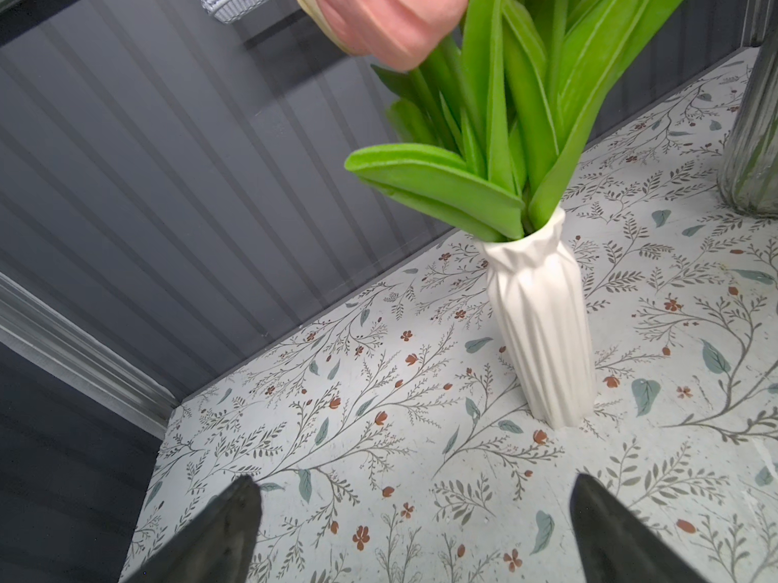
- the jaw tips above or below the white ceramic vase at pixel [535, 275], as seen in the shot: Below.
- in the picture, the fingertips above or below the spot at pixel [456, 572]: Above.
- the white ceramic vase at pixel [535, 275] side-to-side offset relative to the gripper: Right by 72 millimeters.
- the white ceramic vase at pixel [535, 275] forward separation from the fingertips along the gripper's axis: 120 millimeters.
